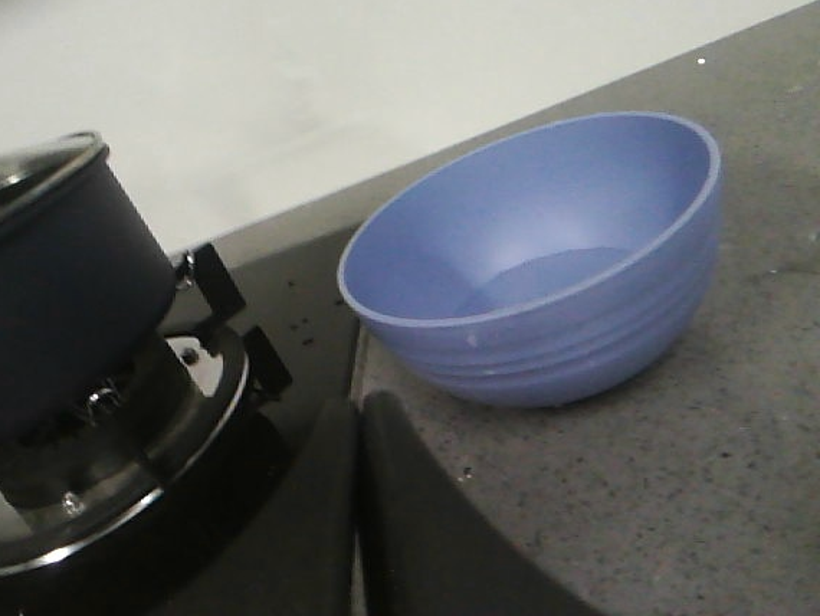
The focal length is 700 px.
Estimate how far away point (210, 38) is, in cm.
56.8
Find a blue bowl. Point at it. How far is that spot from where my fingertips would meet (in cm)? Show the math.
Where the fingertips would meet: pixel (369, 447), depth ≈ 11.7 cm
Blue bowl: pixel (527, 277), depth ≈ 34.3 cm
Ahead = object depth − fingertip depth = 34.3 − 11.7 = 22.6 cm
Right of the fingertips ≈ 7.8 cm
Down from the fingertips ≈ -2.1 cm
Distance = √(ahead² + right² + down²) = √(22.6² + 7.8² + (-2.1)²) = 24.0 cm
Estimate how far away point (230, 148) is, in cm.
61.1
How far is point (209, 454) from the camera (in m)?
0.34
